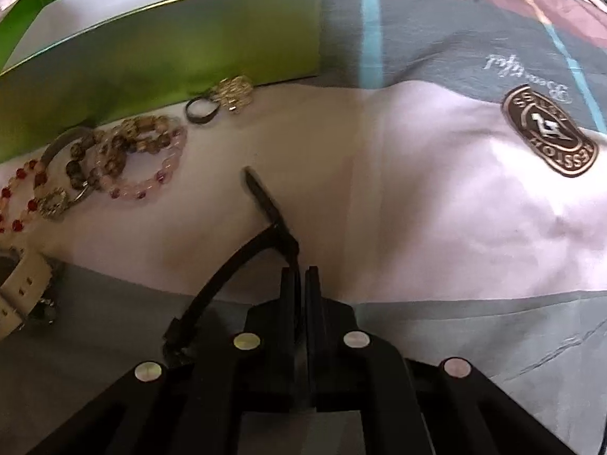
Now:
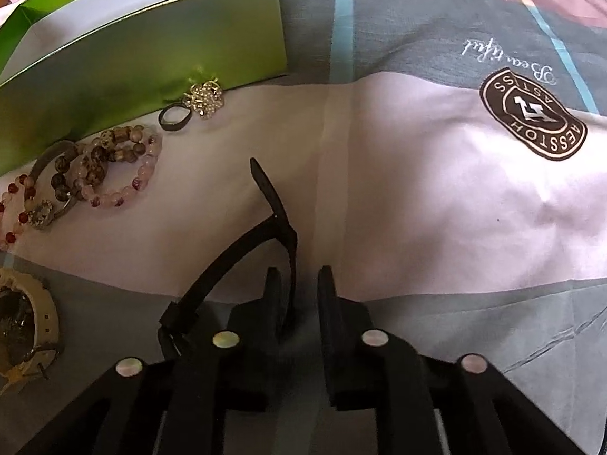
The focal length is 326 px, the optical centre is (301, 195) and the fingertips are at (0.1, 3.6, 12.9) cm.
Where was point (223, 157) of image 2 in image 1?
[250, 155]
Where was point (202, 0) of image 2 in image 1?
out of view
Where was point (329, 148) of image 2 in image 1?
[360, 152]
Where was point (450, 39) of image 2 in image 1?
[474, 52]
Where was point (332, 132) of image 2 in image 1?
[363, 137]
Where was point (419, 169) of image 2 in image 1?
[446, 179]
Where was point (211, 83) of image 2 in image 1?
[240, 79]
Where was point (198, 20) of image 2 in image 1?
[228, 14]
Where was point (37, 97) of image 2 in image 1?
[50, 81]
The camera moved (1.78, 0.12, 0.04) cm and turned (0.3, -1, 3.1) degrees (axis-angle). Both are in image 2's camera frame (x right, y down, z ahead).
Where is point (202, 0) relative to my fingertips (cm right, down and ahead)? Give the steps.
Match in image 1: out of view, so can't triangulate
Estimated depth: about 13.7 cm
Right of the camera: about -5.0 cm
Down from the camera: about -9.8 cm
Offset = (right, down, depth) - fingertips = (-5.0, -9.8, 13.7) - (0.1, 3.6, 12.9) = (-5.1, -13.4, 0.8) cm
If I closed now, would that point be between the fingertips? no
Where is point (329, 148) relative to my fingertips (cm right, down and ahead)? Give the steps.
Match in image 1: (360, 152)
Lens distortion: small
With the camera's turn undone = (360, 152) rotated by (-0.3, 1, -3.1) degrees = (363, 150)
Disparity in x = 363 - 329 = 34 px
Pixels from centre = 363 - 301 = 62 px
Depth = (focal length * move right - pixels from centre * move ahead) / disparity = (326 * 1.78 - 62 * 0.04) / 34 = (580.28 - 2.48) / 34 = 577.8 / 34 = 17.0 cm
Right of the camera = (x - centre x) * depth / focal length = (329 - 301) * 17.0 / 326 = 1.5 cm
Down from the camera = (y - centre y) * depth / focal length = (148 - 195) * 17.0 / 326 = -2.5 cm
Offset = (right, down, depth) - fingertips = (1.5, -2.5, 17.0) - (0.1, 3.6, 12.9) = (1.4, -6.1, 4.1) cm
If I closed now, would that point be between the fingertips? no
